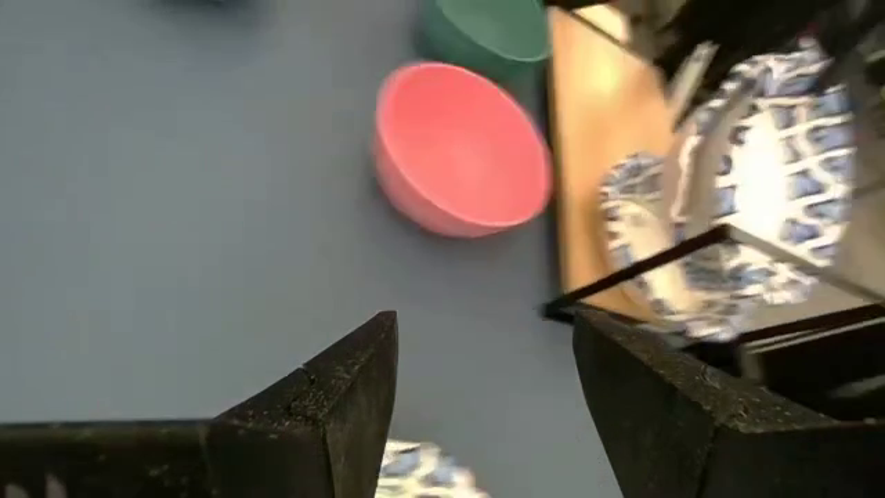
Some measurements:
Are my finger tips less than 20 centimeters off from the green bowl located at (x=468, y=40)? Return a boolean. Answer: False
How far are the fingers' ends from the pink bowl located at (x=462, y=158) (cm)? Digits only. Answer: 33.4
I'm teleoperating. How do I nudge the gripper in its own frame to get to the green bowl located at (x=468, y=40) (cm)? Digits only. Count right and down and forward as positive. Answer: [0.8, -9.9, 36.4]
